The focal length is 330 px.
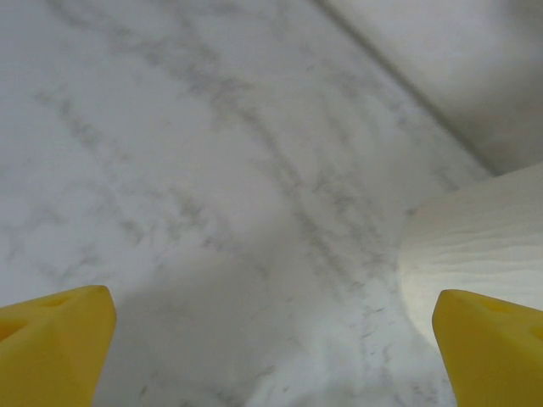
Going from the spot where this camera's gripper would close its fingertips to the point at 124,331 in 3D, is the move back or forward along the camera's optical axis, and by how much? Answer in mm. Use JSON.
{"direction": "forward", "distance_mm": 186}

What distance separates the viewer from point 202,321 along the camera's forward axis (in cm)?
31.0

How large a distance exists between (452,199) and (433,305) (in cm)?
12.9

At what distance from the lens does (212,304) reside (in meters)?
0.317

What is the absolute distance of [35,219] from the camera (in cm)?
27.1

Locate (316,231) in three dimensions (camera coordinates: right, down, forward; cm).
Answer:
(5.3, 3.4, 38.2)

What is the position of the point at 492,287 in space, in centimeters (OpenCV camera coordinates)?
(20.5, 7.8, 30.3)

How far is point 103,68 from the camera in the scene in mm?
320

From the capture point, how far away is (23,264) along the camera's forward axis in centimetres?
26.2

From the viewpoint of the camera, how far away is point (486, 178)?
0.540m

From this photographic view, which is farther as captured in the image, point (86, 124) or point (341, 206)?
point (341, 206)

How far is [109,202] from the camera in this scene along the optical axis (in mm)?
298

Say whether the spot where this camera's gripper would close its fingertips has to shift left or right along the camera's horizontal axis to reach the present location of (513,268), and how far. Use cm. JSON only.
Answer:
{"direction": "right", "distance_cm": 21.1}

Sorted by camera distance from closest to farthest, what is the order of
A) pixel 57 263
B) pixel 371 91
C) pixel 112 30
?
pixel 57 263
pixel 112 30
pixel 371 91

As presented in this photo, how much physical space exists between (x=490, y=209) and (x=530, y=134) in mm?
267

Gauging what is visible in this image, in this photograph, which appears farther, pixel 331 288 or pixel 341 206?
pixel 341 206

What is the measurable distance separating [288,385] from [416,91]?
1.490ft

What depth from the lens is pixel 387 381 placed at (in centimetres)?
38.2

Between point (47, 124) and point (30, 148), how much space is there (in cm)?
2.6

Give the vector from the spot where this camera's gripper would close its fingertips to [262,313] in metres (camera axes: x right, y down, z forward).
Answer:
(-0.009, 0.083, 0.241)

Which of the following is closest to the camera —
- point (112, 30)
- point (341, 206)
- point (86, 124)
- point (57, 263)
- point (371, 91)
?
point (57, 263)

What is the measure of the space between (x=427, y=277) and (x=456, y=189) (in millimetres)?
195

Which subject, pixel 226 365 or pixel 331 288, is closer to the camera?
pixel 226 365

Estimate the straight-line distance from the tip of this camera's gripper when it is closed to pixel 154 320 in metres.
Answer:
0.236

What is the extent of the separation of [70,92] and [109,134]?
0.164ft

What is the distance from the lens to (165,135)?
33.2 centimetres

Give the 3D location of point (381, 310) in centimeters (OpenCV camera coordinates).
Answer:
(13.4, 13.1, 39.8)
